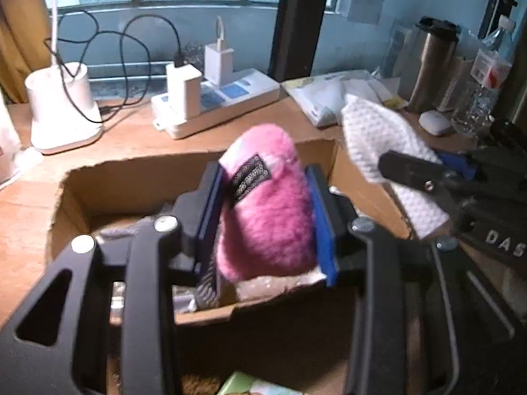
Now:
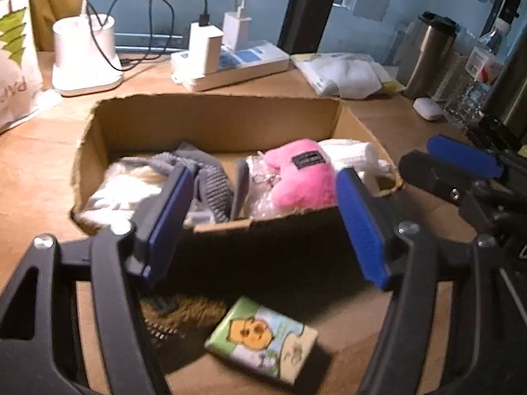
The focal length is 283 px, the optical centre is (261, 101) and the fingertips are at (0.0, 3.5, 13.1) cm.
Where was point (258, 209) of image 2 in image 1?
[240, 291]
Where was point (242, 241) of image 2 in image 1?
[226, 326]
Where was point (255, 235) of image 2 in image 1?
[240, 318]
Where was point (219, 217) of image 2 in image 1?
[204, 296]
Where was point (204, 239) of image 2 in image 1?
[185, 329]
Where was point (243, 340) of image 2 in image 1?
out of view
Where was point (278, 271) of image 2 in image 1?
[274, 339]
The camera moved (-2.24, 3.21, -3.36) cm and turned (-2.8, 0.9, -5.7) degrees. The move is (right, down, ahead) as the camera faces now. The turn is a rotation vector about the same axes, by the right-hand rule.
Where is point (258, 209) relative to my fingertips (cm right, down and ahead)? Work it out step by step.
In image 1: (240, 291)
Lens distortion: too large to triangulate
Depth by eye ≈ 21.1 cm
Right of the camera ≈ -0.3 cm
Down from the camera ≈ 8.5 cm
Offset = (right, down, depth) - fingertips = (-0.3, 8.5, 21.1) - (0.0, 3.5, 13.1) = (-0.3, 5.0, 8.0) cm
Is that point where the fingertips would close? no
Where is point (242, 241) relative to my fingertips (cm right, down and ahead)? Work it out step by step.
In image 1: (226, 326)
Lens distortion: too large to triangulate
Depth by eye ≈ 18.9 cm
Right of the camera ≈ -1.5 cm
Down from the camera ≈ 10.3 cm
Offset = (right, down, depth) - fingertips = (-1.5, 10.3, 18.9) - (0.0, 3.5, 13.1) = (-1.5, 6.8, 5.8) cm
Is that point where the fingertips would close? no
